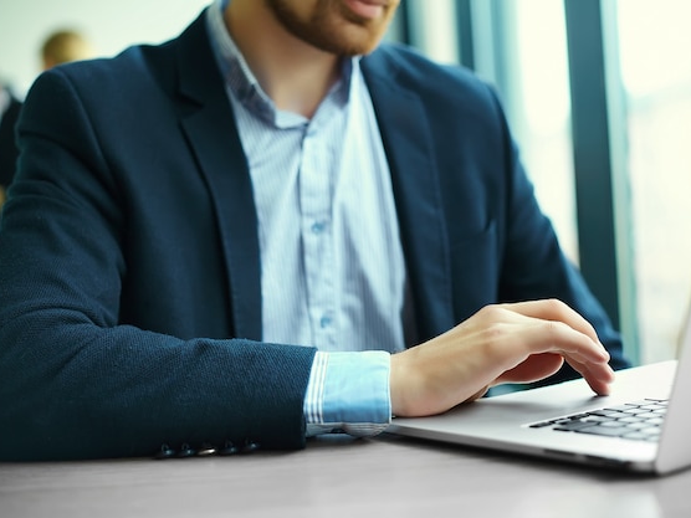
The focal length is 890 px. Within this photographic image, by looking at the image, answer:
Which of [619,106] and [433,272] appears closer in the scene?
[433,272]

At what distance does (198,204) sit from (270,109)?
223 millimetres

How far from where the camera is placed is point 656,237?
6.90ft

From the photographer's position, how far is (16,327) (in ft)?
2.89

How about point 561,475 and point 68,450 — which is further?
point 68,450

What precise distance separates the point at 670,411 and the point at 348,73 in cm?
101

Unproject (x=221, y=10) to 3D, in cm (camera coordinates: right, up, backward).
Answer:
(-20, 41, -146)

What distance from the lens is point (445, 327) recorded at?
4.35ft

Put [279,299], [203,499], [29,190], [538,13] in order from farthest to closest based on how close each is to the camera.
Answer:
[538,13] > [279,299] > [29,190] > [203,499]

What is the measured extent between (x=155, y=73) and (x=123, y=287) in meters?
0.34

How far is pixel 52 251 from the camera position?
1.01 meters

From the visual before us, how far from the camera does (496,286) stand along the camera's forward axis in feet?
4.70

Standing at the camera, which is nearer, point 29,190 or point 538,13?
point 29,190

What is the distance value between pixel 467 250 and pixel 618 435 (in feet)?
2.43

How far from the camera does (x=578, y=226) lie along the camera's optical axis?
2.20 meters

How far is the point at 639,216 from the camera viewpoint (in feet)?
7.05

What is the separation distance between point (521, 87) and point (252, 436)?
216cm

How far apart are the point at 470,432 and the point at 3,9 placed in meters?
3.35

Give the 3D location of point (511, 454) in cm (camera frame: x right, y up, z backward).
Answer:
(13, -15, -68)

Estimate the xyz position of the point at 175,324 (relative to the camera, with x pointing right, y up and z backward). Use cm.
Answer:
(-23, -9, -120)

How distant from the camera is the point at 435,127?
4.76 ft

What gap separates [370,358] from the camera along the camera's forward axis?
0.83m

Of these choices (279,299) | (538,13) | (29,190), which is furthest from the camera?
(538,13)
